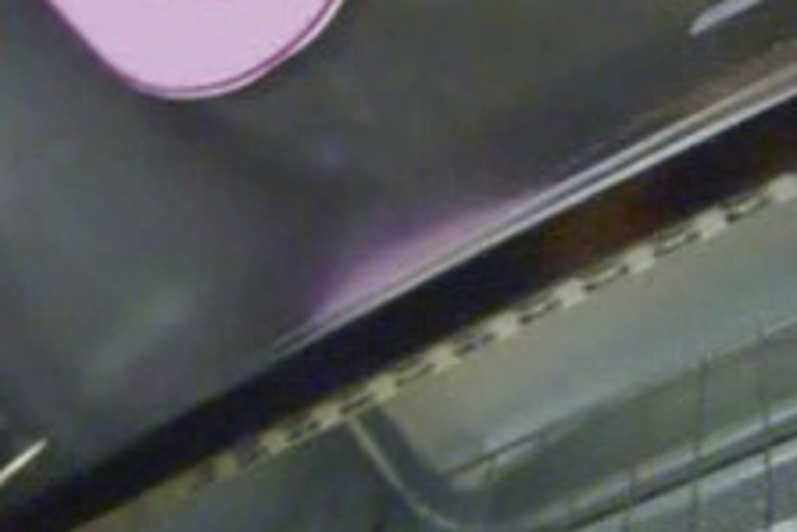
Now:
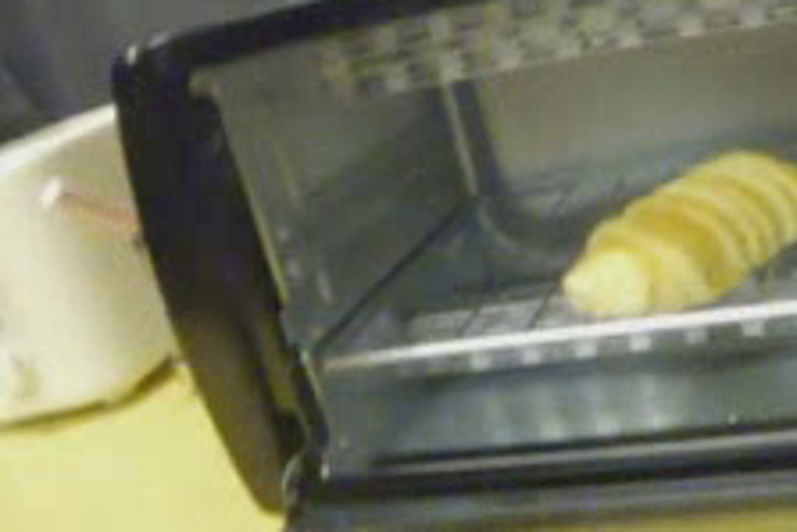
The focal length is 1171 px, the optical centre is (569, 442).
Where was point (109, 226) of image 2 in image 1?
out of view
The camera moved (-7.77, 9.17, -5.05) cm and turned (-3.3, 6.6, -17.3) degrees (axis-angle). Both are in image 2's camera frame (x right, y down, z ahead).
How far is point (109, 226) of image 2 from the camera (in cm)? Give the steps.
Same point in image 1: out of view, so can't triangulate
Estimated depth ≈ 57.6 cm
